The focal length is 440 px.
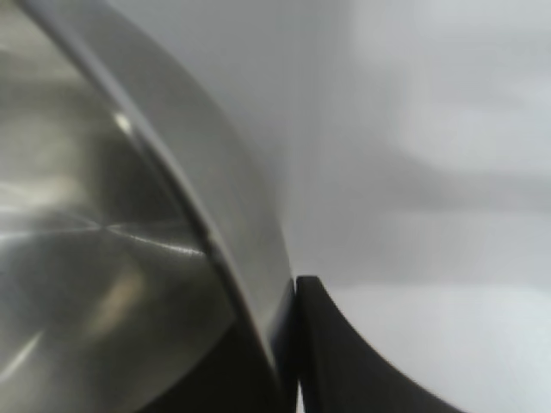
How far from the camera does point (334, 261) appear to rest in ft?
0.634

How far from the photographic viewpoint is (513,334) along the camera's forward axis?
17.5cm

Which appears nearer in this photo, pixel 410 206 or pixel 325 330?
pixel 325 330

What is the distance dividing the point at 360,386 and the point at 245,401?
0.059 ft

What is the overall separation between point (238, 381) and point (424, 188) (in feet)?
0.419

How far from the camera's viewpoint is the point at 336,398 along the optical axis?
2.57 inches

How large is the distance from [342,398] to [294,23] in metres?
0.150

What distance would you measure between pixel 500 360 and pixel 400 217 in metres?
0.069

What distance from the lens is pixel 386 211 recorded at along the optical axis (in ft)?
0.599

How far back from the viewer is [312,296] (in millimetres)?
104

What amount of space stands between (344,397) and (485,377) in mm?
145

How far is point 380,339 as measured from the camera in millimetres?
194

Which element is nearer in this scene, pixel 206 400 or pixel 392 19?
pixel 206 400

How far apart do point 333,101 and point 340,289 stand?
8.1cm

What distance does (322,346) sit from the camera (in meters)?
0.083

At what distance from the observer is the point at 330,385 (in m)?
0.070

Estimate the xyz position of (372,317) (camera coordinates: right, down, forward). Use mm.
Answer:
(41, 53, 193)

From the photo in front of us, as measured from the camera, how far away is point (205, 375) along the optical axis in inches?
2.91

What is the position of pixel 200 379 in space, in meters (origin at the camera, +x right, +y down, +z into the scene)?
(-0.013, 0.030, 0.072)

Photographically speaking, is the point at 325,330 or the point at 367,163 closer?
the point at 325,330

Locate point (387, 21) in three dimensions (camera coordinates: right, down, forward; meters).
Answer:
(0.042, -0.066, 0.169)
